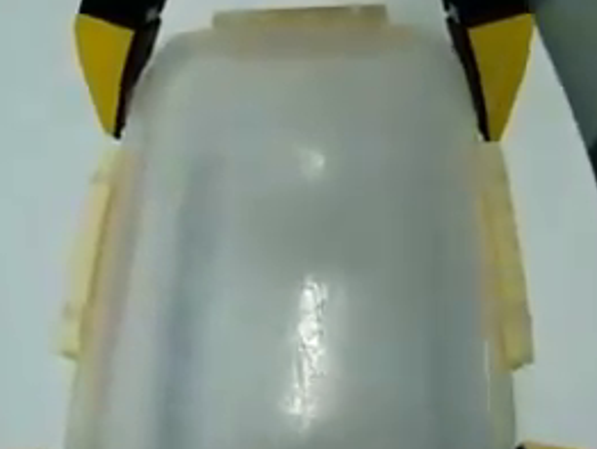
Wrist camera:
[request] Estimate the distance between the camera and the surface at (536,270). I need it in cm. Digits only.
[reply] 18.8
[request] Tell me: the surface at (479,85) or the surface at (238,210), which is nearer the camera?
[reply] surface at (479,85)
[request] I want to know how far the surface at (142,381) is from the camera. I need it in cm. Digits only.
[reply] 14.1
